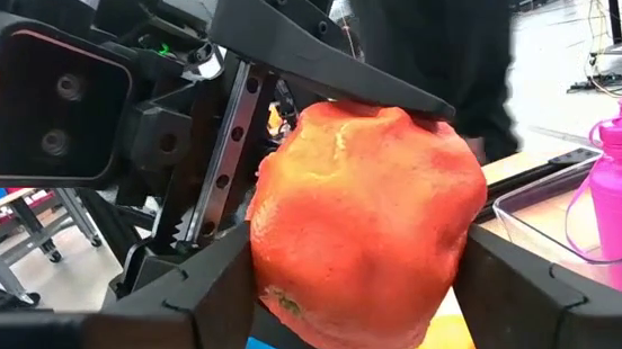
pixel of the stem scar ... (287, 302)
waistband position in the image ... Not in this picture
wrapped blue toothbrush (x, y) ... Can't see any wrapped blue toothbrush
